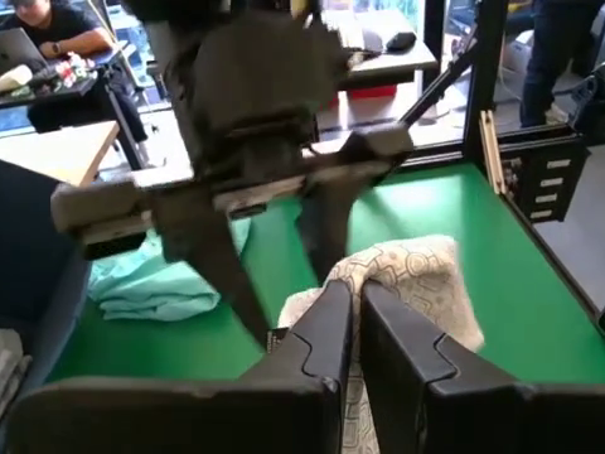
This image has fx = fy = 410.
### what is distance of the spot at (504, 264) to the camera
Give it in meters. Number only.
0.590

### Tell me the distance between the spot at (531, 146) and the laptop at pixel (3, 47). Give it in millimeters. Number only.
1878

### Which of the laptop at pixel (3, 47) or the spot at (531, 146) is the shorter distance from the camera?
spot at (531, 146)

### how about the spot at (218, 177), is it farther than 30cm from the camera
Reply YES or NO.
NO

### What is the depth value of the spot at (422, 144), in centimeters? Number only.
83.7

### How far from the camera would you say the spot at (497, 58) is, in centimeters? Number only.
67.4

